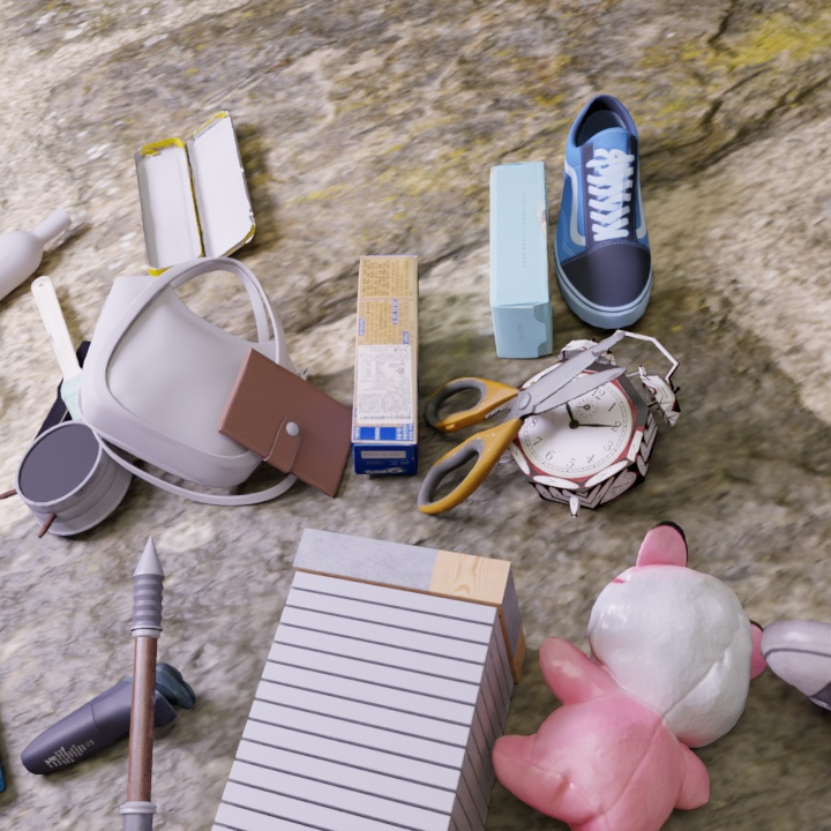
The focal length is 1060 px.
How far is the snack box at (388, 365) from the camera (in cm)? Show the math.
Edge pixels: (385, 255), (384, 475)
Actual size across the view ~ 19.5 cm
Size in the image = sqrt((385 - 384)**2 + (475 - 255)**2) = 220 px
Depth = focal length * actual size / size in the image = 1060 * 19.5 / 220 = 94.0 cm
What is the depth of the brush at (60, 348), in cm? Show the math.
Edge pixels: (41, 276), (80, 418)
Actual size across the view ~ 14.8 cm
Size in the image = sqrt((80 - 41)**2 + (418 - 276)**2) = 147 px
Depth = focal length * actual size / size in the image = 1060 * 14.8 / 147 = 106.7 cm
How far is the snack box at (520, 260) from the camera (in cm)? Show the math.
Edge pixels: (515, 162), (524, 358)
Actual size across the view ~ 17.7 cm
Size in the image = sqrt((524 - 515)**2 + (358 - 162)**2) = 196 px
Depth = focal length * actual size / size in the image = 1060 * 17.7 / 196 = 95.7 cm
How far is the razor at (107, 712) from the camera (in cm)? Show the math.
Edge pixels: (21, 760), (187, 683)
Actual size across the view ~ 14.2 cm
Size in the image = sqrt((187 - 21)**2 + (760 - 683)**2) = 183 px
Depth = focal length * actual size / size in the image = 1060 * 14.2 / 183 = 82.3 cm
